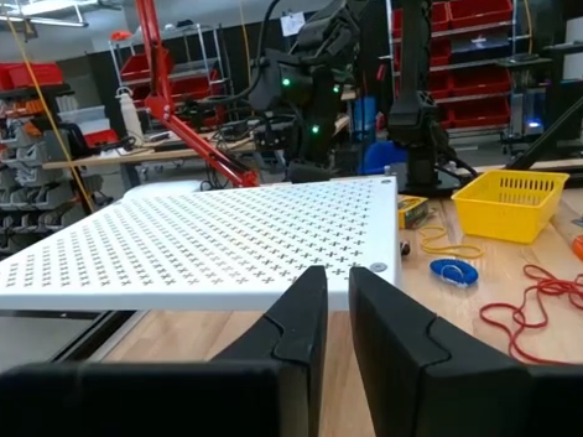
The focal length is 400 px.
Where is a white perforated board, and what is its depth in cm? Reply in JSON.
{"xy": [198, 250], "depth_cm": 29.8}
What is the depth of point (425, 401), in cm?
5.8
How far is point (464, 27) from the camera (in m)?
3.584
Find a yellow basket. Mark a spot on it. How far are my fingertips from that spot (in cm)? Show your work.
Where the fingertips would meet: pixel (339, 288), depth ≈ 11.0 cm
Yellow basket: pixel (515, 219), depth ≈ 51.7 cm
Forward = object depth - fingertip depth = 51.7 - 11.0 = 40.7 cm
Right of the fingertips ≈ 26.6 cm
Down from the fingertips ≈ -1.7 cm
Straight-line distance = √(forward² + right² + down²) = √(40.7² + 26.6² + (-1.7)²) = 48.7 cm
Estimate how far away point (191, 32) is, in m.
4.082
